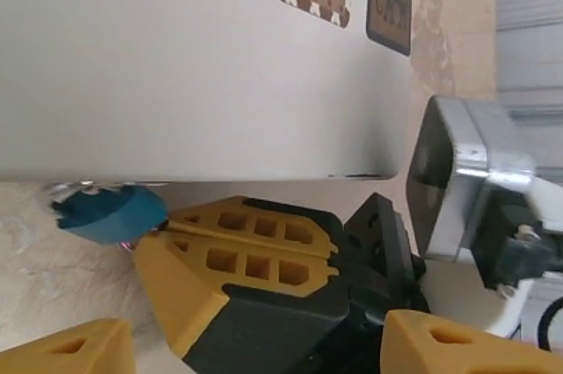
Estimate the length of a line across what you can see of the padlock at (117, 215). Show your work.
Real span ≈ 3.3 cm
Endpoints: (54, 214), (166, 216)
Span in the image = √((166 - 54)² + (216 - 214)²) = 112 px
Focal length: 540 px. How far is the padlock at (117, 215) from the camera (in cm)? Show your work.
Distance = focal length × real span / span in the image = 540 × 3.3 / 112 = 15.9 cm
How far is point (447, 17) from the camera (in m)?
0.475
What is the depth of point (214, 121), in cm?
12.4
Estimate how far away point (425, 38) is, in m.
0.436
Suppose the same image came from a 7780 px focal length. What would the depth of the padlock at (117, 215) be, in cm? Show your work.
Distance = focal length × real span / span in the image = 7780 × 3.3 / 112 = 229.2 cm
